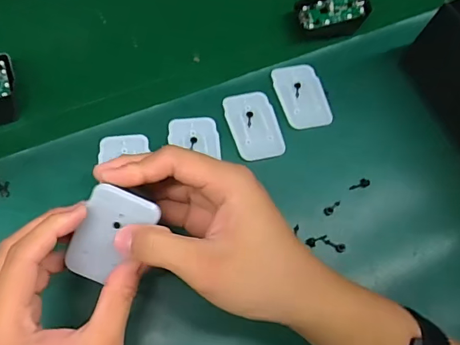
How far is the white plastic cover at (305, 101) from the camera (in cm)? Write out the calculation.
Opposite edges: (290, 66), (313, 127)
Real size ≈ 6.4 cm
Apparent size = √((313 - 290)² + (127 - 66)²) = 65 px
Focal length ≈ 440 px
Depth = focal length · real size / apparent size = 440 · 6.4 / 65 = 43.3 cm
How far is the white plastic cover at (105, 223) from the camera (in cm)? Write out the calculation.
Opposite edges: (131, 192), (91, 280)
Real size ≈ 6.1 cm
Apparent size = √((131 - 91)² + (280 - 192)²) = 97 px
Depth = focal length · real size / apparent size = 440 · 6.1 / 97 = 27.7 cm
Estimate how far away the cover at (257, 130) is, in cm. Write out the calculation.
Opposite edges: (243, 93), (264, 159)
Real size ≈ 6.4 cm
Apparent size = √((264 - 243)² + (159 - 93)²) = 69 px
Depth = focal length · real size / apparent size = 440 · 6.4 / 69 = 40.8 cm
